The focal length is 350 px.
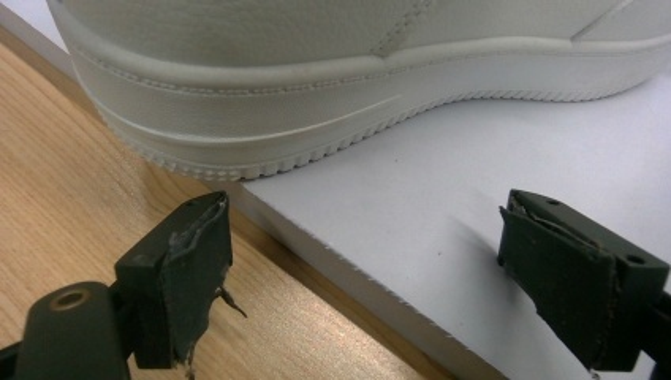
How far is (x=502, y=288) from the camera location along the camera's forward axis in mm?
97

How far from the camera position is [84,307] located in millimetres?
54

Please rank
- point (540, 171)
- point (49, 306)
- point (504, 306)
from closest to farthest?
point (49, 306), point (504, 306), point (540, 171)

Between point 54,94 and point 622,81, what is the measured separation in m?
0.24

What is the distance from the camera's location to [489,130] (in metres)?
0.13

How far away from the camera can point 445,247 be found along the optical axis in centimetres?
10.2

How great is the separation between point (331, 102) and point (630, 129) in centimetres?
14.2

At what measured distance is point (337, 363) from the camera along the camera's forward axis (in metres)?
0.10

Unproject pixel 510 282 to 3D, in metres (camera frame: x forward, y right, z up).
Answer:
(0.099, 0.051, -0.027)

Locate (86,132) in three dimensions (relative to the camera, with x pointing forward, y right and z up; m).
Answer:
(0.130, -0.095, 0.022)

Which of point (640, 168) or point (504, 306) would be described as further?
point (640, 168)

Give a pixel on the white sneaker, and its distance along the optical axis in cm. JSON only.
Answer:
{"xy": [317, 87], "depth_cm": 8.5}

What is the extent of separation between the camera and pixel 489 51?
10.8 centimetres

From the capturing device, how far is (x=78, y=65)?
8.2cm

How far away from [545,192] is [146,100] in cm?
12.6

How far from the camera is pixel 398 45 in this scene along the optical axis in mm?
88

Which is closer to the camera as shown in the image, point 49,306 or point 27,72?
point 49,306

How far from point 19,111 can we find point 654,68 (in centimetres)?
27.3
